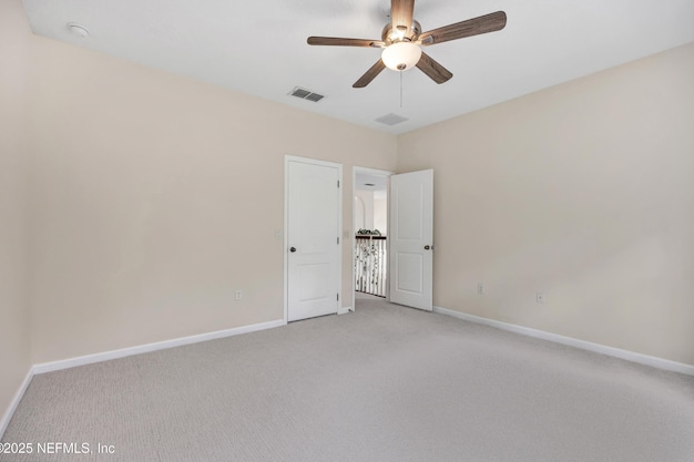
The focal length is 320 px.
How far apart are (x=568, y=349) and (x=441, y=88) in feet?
9.93

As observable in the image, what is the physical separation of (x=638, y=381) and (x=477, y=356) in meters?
1.18

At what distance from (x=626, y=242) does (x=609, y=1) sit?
6.59ft

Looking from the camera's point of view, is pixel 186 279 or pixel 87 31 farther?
pixel 186 279

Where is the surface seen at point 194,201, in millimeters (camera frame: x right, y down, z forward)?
(-1595, -313, 3328)

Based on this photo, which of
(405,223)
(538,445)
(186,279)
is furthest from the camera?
(405,223)

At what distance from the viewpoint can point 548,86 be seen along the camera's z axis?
3.46 metres

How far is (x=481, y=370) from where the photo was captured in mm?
2718

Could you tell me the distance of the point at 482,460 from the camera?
1.64 meters

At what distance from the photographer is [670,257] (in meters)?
2.74

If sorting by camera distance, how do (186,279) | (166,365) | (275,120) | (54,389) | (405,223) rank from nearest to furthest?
1. (54,389)
2. (166,365)
3. (186,279)
4. (275,120)
5. (405,223)

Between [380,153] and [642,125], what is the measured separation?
10.1 ft

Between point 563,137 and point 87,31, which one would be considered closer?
point 87,31

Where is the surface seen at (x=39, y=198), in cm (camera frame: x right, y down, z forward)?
(-249, -26, 258)

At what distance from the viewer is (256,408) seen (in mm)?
2124

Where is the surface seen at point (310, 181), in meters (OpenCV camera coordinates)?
(-0.48, -0.66, 4.25)

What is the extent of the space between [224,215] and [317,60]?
1869 mm

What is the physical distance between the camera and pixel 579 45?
8.85 feet

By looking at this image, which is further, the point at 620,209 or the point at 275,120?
the point at 275,120

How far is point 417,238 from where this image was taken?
477cm

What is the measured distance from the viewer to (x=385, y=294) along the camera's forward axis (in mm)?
5543

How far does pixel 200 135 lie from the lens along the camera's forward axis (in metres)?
3.39

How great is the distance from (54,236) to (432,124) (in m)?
4.53
